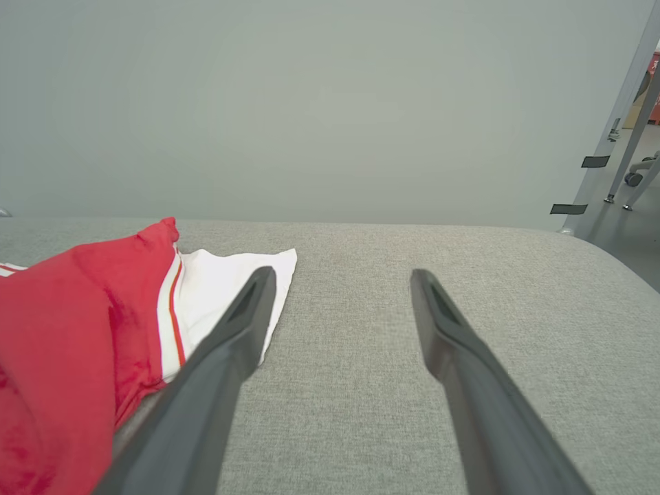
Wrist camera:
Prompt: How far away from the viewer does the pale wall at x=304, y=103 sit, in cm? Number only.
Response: 54.7

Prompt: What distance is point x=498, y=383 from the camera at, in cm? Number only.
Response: 6.7

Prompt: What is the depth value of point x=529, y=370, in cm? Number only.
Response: 22.9

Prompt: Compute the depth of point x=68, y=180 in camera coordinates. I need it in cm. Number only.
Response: 65.2

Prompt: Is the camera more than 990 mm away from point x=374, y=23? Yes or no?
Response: no

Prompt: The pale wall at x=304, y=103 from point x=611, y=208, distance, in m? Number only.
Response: 1.399

